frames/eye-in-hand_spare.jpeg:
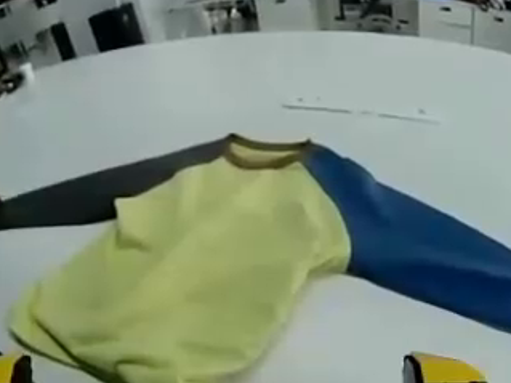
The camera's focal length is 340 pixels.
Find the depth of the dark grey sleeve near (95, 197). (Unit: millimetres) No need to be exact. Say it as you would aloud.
Four hundred sixty-nine millimetres.
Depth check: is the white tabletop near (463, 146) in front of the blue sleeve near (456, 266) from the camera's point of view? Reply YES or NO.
NO.
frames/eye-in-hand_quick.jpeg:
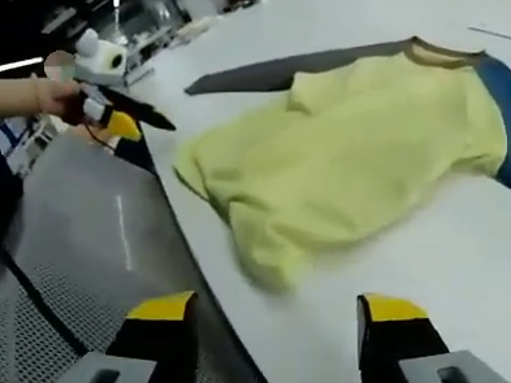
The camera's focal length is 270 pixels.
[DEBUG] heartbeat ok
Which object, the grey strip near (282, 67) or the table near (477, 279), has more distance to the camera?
The grey strip.
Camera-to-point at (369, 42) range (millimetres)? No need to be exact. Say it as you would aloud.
Four hundred two millimetres.
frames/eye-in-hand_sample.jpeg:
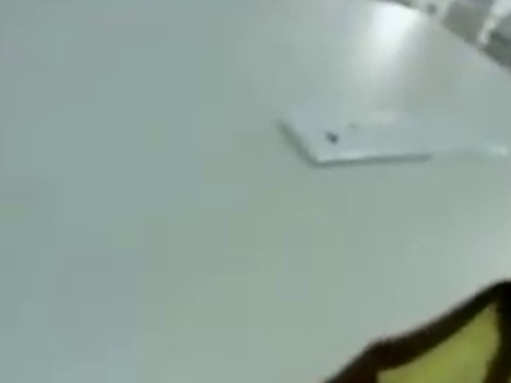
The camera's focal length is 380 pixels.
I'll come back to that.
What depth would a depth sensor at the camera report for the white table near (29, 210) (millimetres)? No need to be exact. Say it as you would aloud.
One hundred ninety millimetres.
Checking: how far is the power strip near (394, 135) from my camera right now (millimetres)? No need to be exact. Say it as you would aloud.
Three hundred thirty millimetres.
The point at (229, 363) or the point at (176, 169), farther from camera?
The point at (176, 169).
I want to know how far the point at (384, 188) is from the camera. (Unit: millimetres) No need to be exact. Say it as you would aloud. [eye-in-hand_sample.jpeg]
Two hundred sixty-six millimetres.
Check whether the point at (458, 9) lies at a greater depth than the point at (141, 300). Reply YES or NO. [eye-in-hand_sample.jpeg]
YES.
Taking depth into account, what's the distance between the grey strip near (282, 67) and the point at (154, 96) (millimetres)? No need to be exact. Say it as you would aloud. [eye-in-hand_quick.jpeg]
Four hundred thirty-six millimetres.
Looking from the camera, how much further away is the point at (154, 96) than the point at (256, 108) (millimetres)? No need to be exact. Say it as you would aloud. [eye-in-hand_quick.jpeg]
Three hundred forty-seven millimetres.
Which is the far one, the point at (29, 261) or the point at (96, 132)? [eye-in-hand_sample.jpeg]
The point at (96, 132).
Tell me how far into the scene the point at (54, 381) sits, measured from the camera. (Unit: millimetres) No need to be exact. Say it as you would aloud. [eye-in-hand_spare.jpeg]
Two hundred forty-seven millimetres.
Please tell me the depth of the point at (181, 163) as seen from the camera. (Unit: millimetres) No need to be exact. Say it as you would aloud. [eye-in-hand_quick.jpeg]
Three hundred fifty-nine millimetres.
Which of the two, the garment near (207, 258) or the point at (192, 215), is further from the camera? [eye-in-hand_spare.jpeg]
The point at (192, 215).
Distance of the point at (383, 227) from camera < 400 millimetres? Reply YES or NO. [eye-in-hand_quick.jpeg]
YES.
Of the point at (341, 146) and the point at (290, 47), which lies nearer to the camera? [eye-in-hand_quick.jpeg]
The point at (341, 146).
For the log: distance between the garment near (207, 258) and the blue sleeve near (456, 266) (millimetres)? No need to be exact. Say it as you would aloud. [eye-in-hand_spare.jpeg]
Two hundred fifty-six millimetres.
